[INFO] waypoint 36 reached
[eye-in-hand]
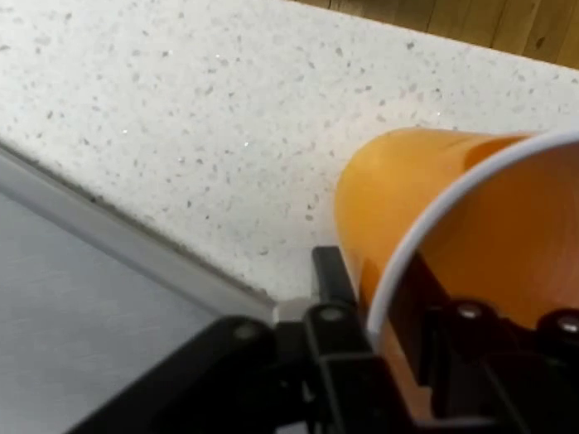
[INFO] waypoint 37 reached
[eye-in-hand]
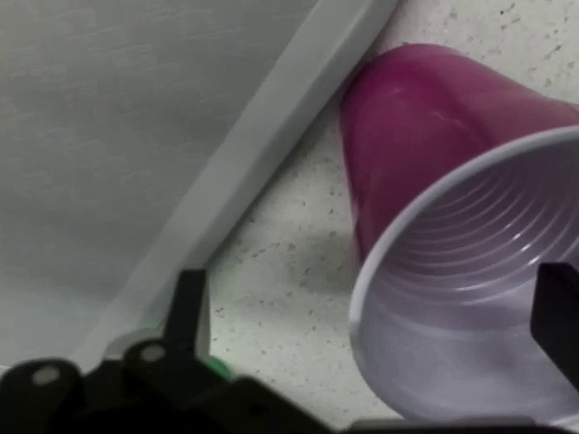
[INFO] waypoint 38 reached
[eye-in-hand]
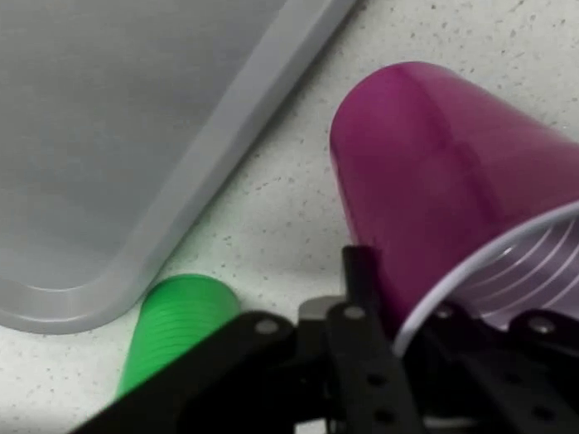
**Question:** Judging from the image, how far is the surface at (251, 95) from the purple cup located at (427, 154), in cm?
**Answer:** Roughly 13.8cm

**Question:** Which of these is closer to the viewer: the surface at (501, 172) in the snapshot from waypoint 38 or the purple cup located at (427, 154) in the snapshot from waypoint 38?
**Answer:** The surface at (501, 172) in the snapshot from waypoint 38

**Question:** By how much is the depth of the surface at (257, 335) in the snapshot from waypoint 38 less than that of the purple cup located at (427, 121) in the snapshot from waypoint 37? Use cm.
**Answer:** 4.8cm

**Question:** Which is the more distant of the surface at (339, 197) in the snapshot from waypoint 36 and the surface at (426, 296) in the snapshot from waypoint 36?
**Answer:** The surface at (339, 197) in the snapshot from waypoint 36

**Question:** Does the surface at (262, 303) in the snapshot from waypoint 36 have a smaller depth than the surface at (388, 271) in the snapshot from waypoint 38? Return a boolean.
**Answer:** False

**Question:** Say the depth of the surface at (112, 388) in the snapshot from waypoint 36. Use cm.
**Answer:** Roughly 25.9cm

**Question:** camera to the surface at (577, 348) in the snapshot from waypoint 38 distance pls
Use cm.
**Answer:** Roughly 11.4cm

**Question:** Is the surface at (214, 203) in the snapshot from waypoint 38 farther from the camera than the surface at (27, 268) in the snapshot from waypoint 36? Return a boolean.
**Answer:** True

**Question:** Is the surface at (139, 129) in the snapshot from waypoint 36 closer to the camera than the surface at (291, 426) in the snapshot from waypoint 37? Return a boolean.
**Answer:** False

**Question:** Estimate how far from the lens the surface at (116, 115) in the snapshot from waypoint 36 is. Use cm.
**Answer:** Roughly 23.0cm

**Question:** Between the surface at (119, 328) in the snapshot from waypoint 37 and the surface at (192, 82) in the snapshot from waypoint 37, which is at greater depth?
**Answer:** The surface at (119, 328) in the snapshot from waypoint 37

